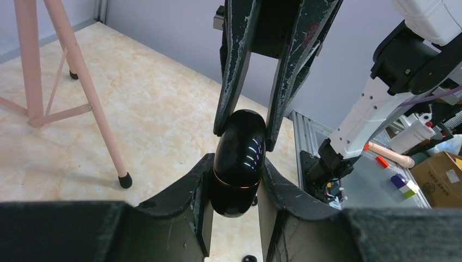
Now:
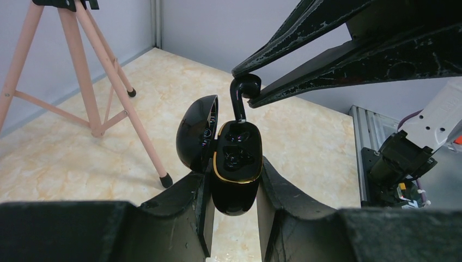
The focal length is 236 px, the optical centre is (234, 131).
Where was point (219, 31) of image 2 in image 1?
[176, 19]
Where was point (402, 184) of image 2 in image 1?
[329, 183]
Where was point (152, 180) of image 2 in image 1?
[107, 180]
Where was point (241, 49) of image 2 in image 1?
[198, 42]
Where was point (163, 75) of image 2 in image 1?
[111, 57]
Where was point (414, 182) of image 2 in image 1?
[337, 181]
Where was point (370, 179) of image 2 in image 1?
[307, 179]
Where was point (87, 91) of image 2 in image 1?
[34, 73]
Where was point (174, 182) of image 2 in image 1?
[132, 181]
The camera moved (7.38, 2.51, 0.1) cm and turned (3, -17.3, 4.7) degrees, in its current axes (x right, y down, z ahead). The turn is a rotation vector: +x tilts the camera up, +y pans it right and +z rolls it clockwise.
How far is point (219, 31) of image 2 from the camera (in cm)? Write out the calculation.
In image 1: (176, 19)
Lens distortion: small
Without the rotation = (176, 19) rotated by (-3, 17.3, -4.7) degrees = (241, 39)
Disparity in x = 241 - 219 = 22 px
Pixels from centre = 241 - 234 = 7 px
Depth = (focal length × move right - pixels from centre × move ahead) / disparity = (236 × 7.38 - 7 × 0.1) / 22 = (1741.68 - 0.7) / 22 = 1740.98 / 22 = 79.1 cm
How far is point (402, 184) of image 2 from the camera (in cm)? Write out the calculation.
In image 1: (329, 183)
Lens distortion: small
Without the rotation = (329, 183) rotated by (-3, 17.3, -4.7) degrees = (435, 195)
Disparity in x = 435 - 402 = 33 px
Pixels from centre = 435 - 234 = 201 px
Depth = (focal length × move right - pixels from centre × move ahead) / disparity = (236 × 7.38 - 201 × 0.1) / 33 = (1741.68 - 20.1) / 33 = 1721.58 / 33 = 52.2 cm
